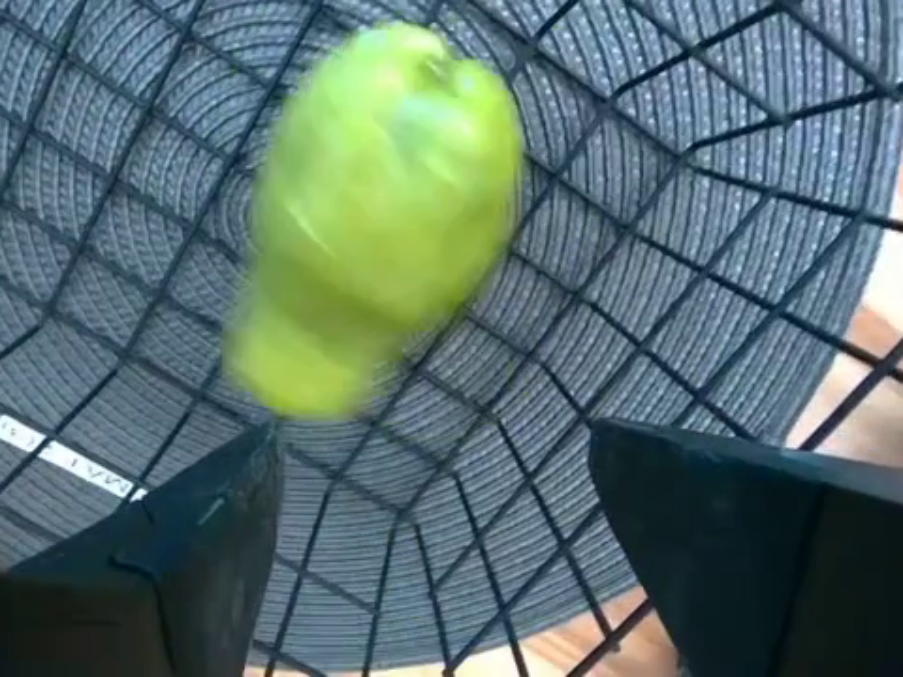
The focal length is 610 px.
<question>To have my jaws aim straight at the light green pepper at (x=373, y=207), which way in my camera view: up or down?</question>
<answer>up</answer>
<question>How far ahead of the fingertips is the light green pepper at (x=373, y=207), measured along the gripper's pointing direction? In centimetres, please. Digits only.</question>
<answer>4.6</answer>
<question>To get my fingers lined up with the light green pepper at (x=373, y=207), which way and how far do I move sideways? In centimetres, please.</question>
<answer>left by 1.3</answer>
